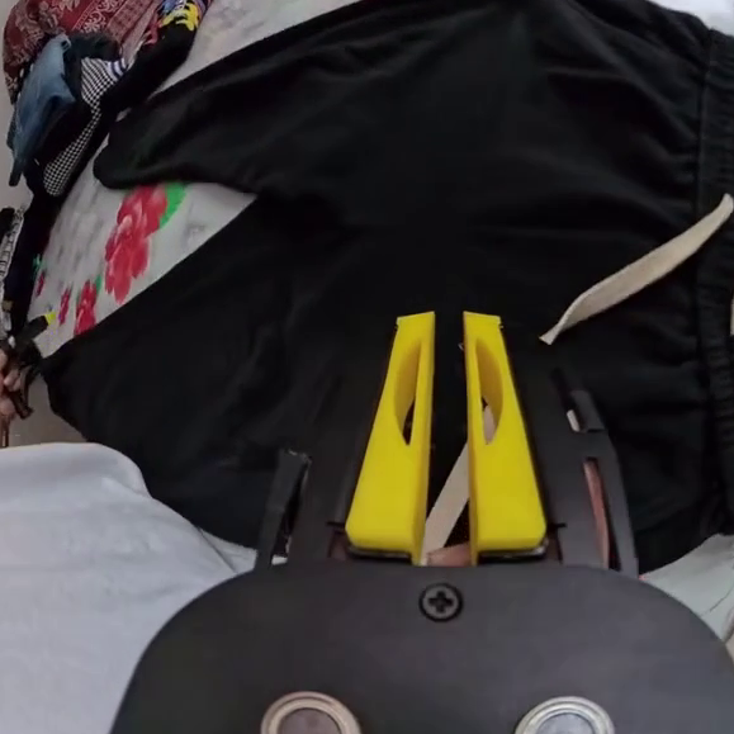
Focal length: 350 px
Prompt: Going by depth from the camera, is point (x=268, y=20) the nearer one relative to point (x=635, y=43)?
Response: No

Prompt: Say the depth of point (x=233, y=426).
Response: 32.1 cm from the camera.

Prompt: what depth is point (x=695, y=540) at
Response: Maybe 15.3 cm.

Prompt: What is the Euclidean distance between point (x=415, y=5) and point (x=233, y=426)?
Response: It comes to 46.3 cm.

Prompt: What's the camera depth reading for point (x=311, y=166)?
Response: 28.7 cm, roughly.

